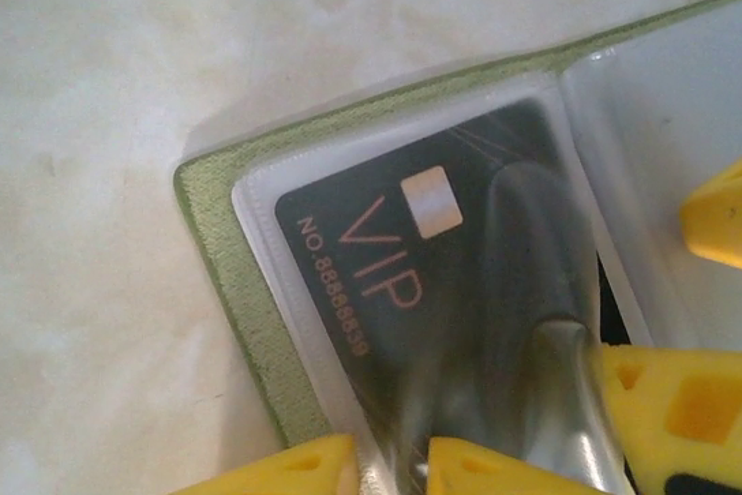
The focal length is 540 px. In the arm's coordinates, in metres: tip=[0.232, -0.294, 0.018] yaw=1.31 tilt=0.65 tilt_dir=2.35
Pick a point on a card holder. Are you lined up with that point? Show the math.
Card holder: at (218, 216)
Spot straight below the gripper: (391, 463)
Offset right in the picture ~ -0.030 m
Offset up in the picture ~ 0.043 m
Picture right, in the arm's axes = (cos(yaw), sin(yaw)) = (cos(1.31), sin(1.31)) = (0.258, 0.966)
Picture up, in the arm's axes = (-sin(yaw), cos(yaw)) = (-0.966, 0.258)
Move = offset right * picture right + offset up * picture up = -0.030 * (0.258, 0.966) + 0.043 * (-0.966, 0.258) = (-0.049, -0.018) m
New position = tip + move = (0.232, -0.294) + (-0.049, -0.018) = (0.183, -0.312) m
Length of the move = sqrt((-0.049)**2 + (-0.018)**2) = 0.052 m
Lined up (within 0.02 m)? 0.052 >= 0.02, so no
